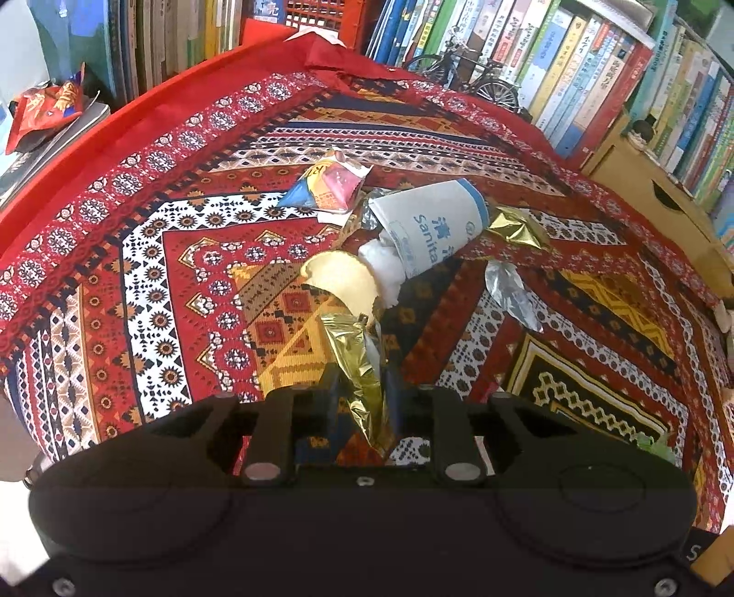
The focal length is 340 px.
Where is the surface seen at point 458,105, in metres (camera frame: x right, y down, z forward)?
(0.128, -0.251, 0.407)

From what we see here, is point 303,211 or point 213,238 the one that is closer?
point 213,238

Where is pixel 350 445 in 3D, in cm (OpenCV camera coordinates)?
(-0.9, 9.5, 19.4)

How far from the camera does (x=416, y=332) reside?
9.37 inches

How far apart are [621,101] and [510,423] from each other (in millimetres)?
467

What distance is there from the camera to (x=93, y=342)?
7.34 inches

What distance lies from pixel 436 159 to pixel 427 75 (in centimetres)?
17.5

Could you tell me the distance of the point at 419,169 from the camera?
1.077ft

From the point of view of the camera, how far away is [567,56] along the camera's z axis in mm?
324

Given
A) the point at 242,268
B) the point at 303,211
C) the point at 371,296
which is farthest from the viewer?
the point at 303,211

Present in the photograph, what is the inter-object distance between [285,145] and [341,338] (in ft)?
0.761

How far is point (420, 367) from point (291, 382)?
86mm

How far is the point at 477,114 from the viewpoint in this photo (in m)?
0.409

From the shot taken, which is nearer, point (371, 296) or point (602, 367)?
point (371, 296)

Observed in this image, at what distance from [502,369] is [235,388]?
0.187 meters

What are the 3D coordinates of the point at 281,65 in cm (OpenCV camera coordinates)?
(-10.3, -27.5, 34.8)

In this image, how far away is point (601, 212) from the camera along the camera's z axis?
37.6cm

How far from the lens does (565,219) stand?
13.61 inches

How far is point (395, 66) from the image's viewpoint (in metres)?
0.421

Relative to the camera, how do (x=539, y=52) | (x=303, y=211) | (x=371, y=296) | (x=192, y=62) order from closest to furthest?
(x=371, y=296)
(x=303, y=211)
(x=539, y=52)
(x=192, y=62)

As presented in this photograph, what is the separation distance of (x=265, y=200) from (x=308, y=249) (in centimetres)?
6.1

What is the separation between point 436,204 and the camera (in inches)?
10.09

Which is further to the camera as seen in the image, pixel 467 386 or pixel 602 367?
pixel 602 367
